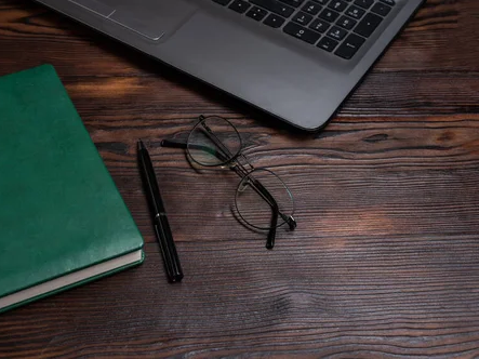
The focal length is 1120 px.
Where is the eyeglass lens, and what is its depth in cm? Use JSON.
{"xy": [263, 200], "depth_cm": 103.7}
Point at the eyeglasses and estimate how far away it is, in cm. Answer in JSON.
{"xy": [252, 181], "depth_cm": 104.9}
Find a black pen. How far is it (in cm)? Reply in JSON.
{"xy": [159, 215], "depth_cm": 101.4}
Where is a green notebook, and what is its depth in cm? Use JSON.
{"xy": [8, 193], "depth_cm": 98.9}
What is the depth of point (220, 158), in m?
1.065
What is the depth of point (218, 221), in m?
1.022
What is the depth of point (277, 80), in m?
1.086
